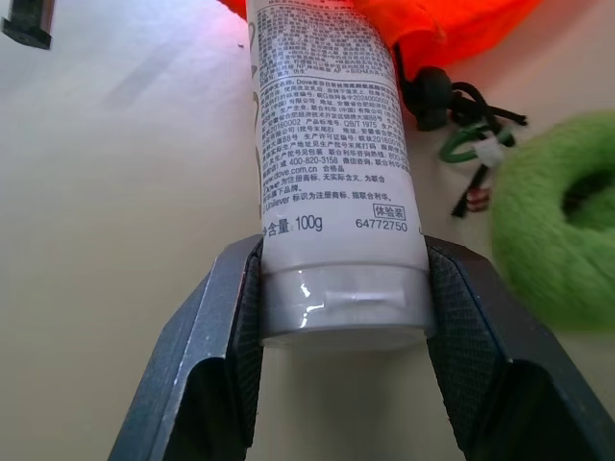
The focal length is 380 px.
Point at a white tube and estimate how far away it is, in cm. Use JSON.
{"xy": [347, 268], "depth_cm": 7.5}
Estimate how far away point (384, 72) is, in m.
0.106
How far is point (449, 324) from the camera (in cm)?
7.4
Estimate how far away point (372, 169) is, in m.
0.087
